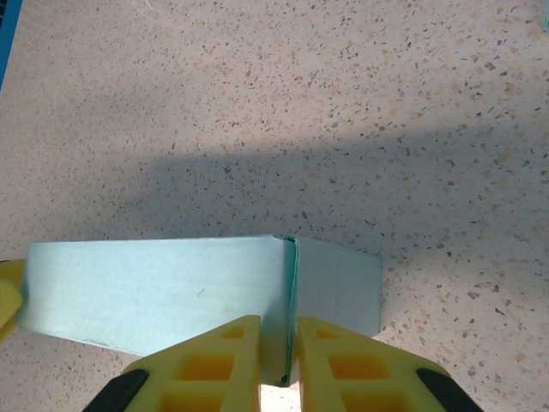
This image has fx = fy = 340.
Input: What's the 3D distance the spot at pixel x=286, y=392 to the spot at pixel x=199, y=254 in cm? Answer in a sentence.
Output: The spot at pixel x=199, y=254 lies at a distance from the spot at pixel x=286, y=392 of about 13.0 centimetres.
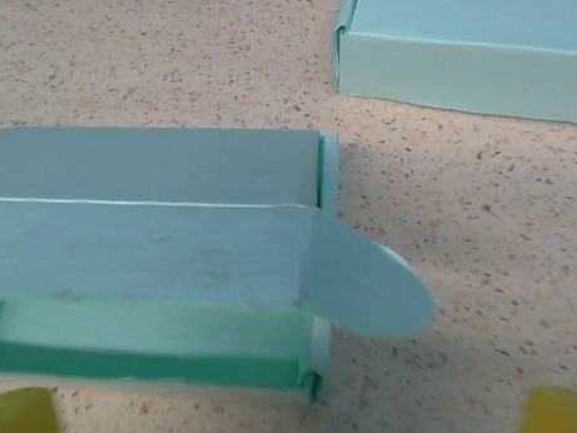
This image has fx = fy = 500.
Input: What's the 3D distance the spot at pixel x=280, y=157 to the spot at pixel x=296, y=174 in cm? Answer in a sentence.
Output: The spot at pixel x=296, y=174 lies at a distance from the spot at pixel x=280, y=157 of about 1.8 centimetres.
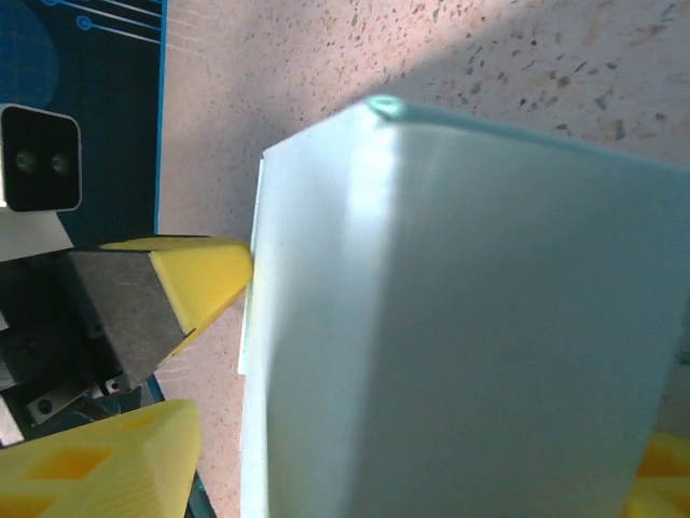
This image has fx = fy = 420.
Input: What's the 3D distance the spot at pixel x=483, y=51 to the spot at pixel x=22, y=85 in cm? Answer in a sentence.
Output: The spot at pixel x=22, y=85 lies at a distance from the spot at pixel x=483, y=51 of about 65.0 centimetres.
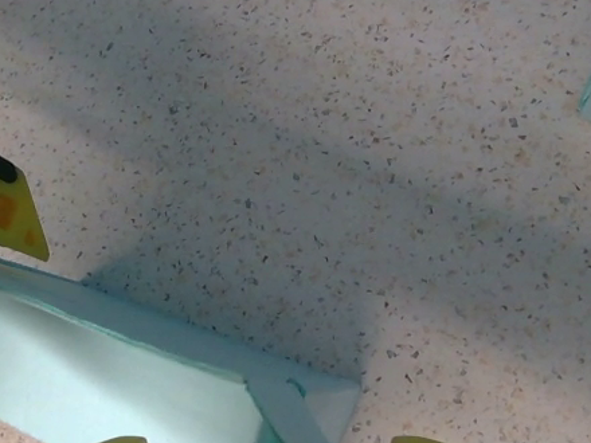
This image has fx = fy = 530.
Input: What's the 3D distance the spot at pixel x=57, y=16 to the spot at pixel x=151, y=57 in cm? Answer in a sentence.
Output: The spot at pixel x=151, y=57 lies at a distance from the spot at pixel x=57, y=16 of about 8.0 centimetres.
